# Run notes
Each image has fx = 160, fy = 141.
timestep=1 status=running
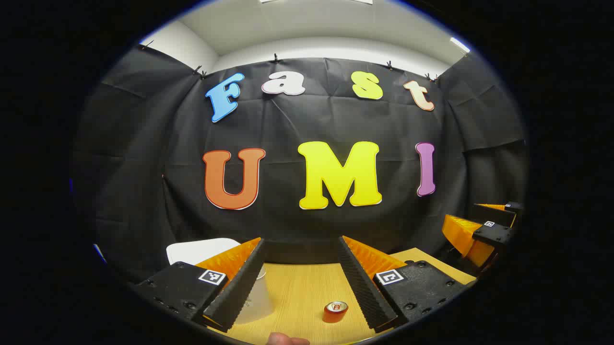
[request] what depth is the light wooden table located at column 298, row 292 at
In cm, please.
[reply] Around 40.4cm.
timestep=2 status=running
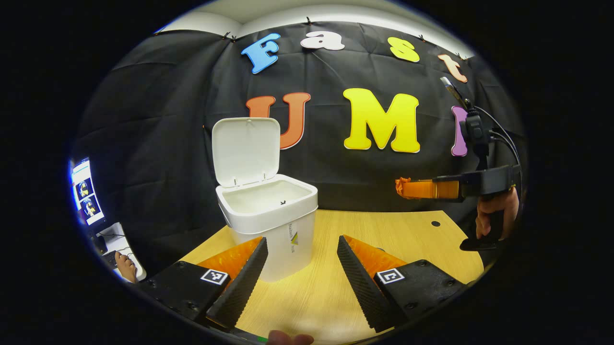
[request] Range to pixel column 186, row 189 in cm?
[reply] Around 60.9cm.
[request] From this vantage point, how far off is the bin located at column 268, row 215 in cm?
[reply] Around 24.3cm.
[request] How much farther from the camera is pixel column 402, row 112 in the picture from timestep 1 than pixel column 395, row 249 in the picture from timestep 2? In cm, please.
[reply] 17.7cm.
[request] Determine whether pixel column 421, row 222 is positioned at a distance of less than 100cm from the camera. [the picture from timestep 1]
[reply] Yes.
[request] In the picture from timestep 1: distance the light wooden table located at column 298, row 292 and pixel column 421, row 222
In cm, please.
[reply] Around 67.1cm.
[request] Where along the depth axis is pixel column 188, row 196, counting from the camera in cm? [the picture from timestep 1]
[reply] Around 56.6cm.
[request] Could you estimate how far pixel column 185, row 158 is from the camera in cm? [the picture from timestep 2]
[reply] Around 58.9cm.
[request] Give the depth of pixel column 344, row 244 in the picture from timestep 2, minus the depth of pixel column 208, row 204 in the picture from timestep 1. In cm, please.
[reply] -45.2cm.
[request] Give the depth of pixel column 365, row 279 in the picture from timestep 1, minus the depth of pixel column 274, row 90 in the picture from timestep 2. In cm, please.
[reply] -53.1cm.
